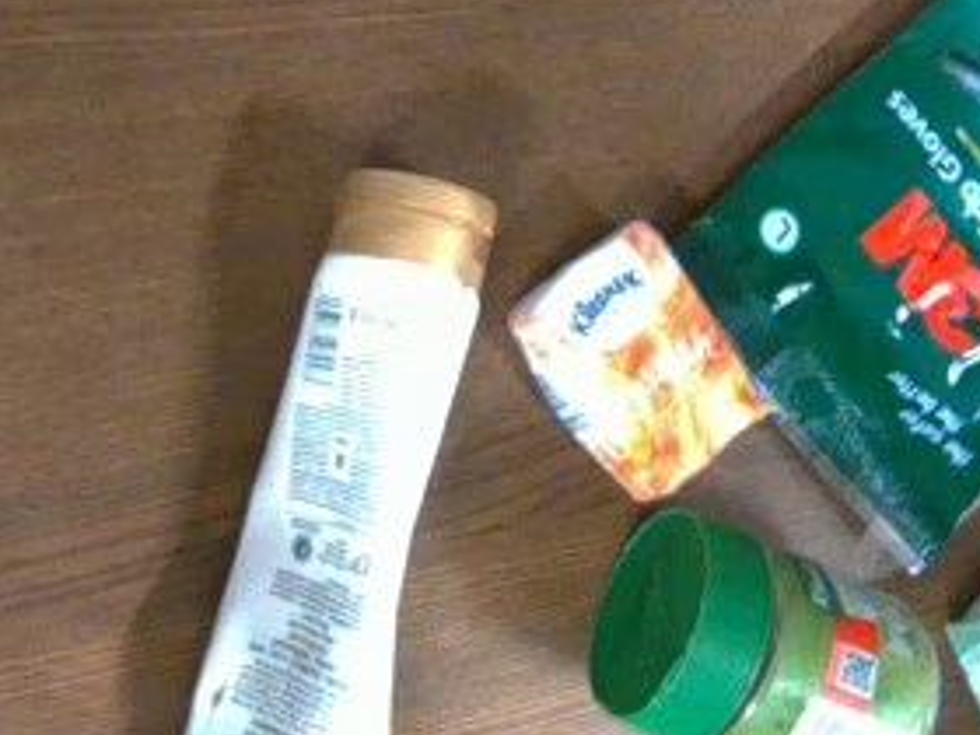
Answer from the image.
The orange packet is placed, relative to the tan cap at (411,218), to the right in this shot.
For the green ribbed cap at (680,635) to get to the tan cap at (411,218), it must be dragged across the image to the left.
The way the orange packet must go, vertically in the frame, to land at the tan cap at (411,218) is up.
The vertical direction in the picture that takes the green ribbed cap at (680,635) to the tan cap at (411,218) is up.
